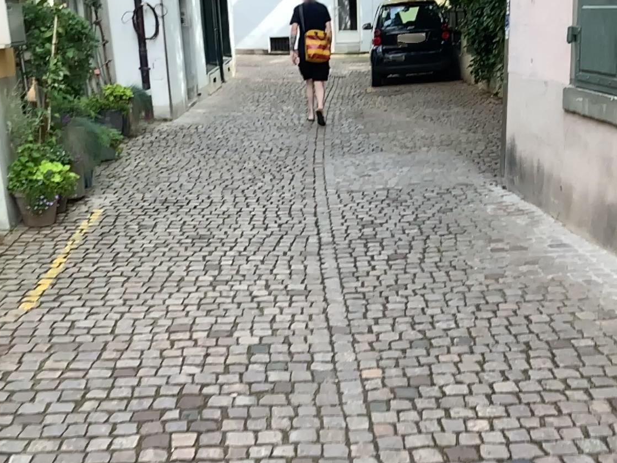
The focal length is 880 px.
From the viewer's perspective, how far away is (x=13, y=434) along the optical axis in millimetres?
3132

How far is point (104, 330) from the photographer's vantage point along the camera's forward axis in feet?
13.5

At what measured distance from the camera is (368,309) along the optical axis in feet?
14.0

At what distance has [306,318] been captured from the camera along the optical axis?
4.21m

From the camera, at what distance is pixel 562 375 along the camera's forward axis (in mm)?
3432

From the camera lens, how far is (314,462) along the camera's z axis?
2.90 metres

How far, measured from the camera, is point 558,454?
285 cm

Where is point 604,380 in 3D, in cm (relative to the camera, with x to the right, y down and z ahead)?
(115, 58, 337)

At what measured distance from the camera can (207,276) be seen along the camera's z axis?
4.89 m

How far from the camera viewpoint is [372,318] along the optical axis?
4.17 m

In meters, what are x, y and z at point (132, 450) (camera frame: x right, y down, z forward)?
(-0.60, 0.75, 3.00)
